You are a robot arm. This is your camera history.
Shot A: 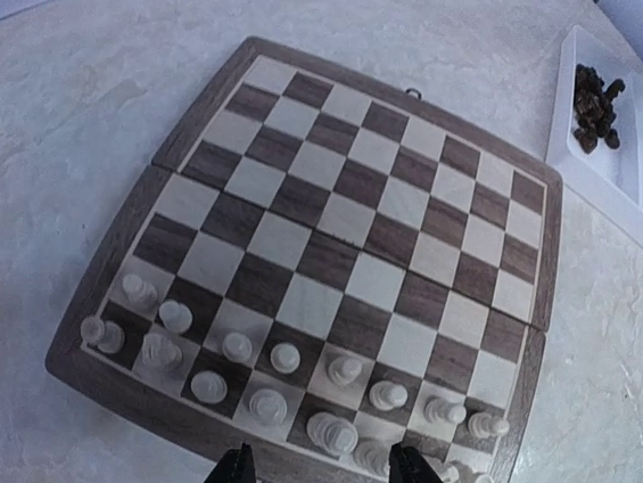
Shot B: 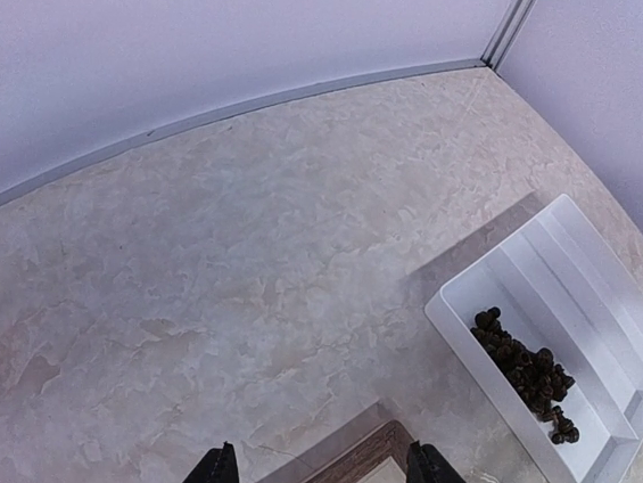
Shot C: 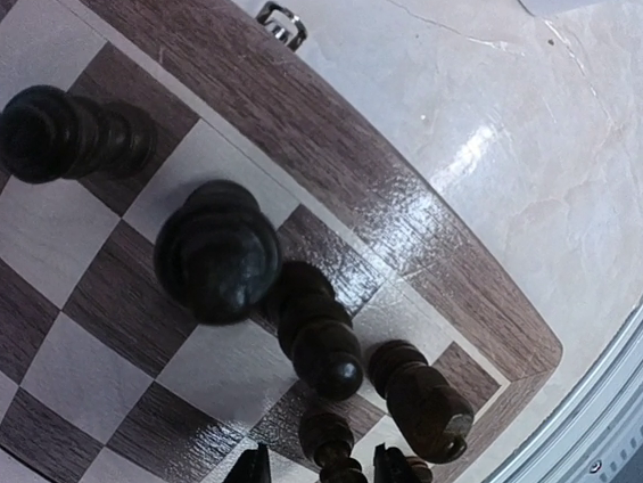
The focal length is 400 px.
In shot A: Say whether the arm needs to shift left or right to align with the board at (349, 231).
right
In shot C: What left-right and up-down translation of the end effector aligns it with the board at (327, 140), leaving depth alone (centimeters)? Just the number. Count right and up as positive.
0.1, 7.3
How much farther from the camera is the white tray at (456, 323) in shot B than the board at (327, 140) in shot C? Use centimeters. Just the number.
22.9
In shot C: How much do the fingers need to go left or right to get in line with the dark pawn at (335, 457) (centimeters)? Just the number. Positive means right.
0.4
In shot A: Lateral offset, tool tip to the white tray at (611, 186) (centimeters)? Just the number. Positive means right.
26.3
